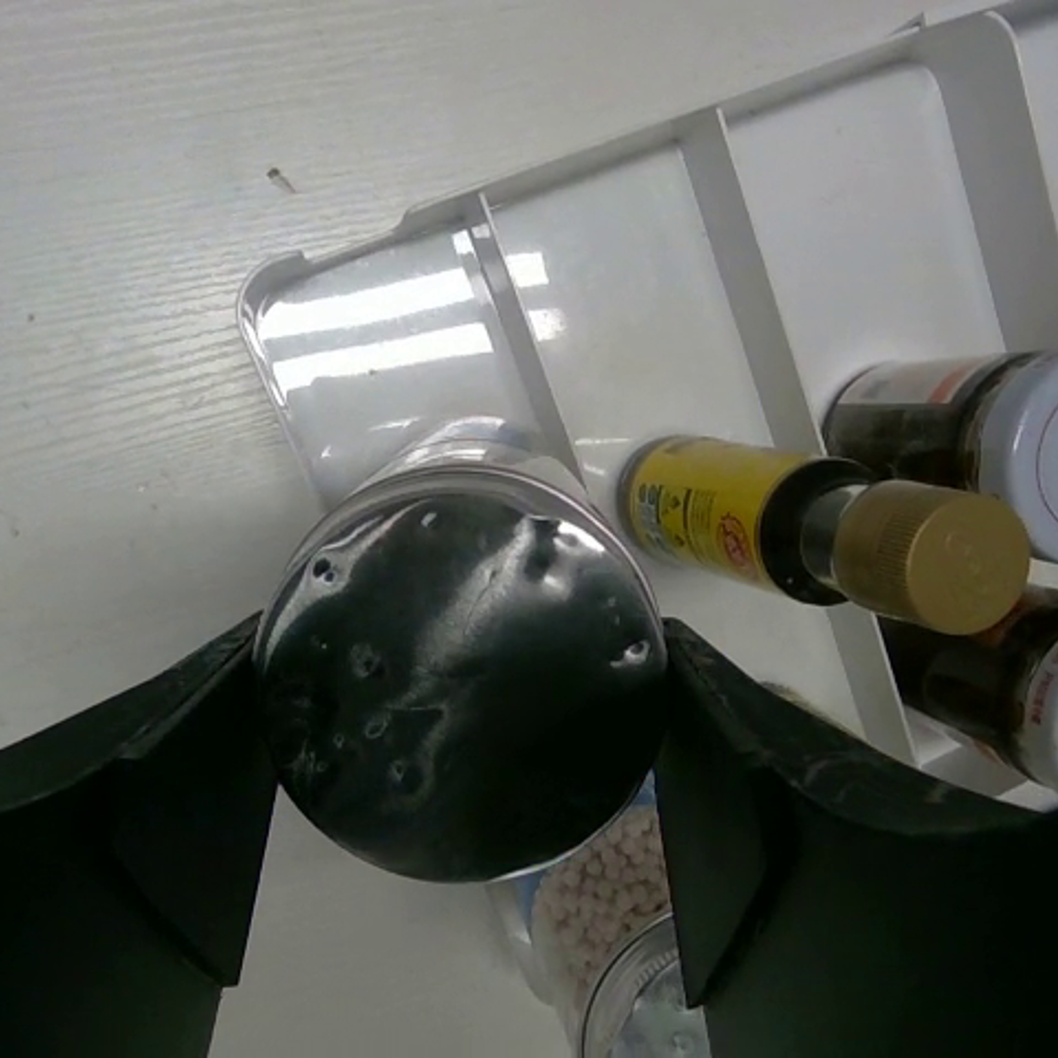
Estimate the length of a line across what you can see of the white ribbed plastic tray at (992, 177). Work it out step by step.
True size ~ 11.5 cm
Opposite edges: (710, 109), (821, 413)
Size in the image = sqrt((821 - 710)**2 + (413 - 109)**2) = 324 px
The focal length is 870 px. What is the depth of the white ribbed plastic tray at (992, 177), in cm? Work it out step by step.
Distance = focal length * true size / size in the image = 870 * 11.5 / 324 = 30.9 cm
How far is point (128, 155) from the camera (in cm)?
26.6
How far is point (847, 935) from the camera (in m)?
0.061
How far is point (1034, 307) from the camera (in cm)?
31.2
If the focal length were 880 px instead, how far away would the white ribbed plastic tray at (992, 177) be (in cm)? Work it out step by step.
Distance = focal length * true size / size in the image = 880 * 11.5 / 324 = 31.2 cm
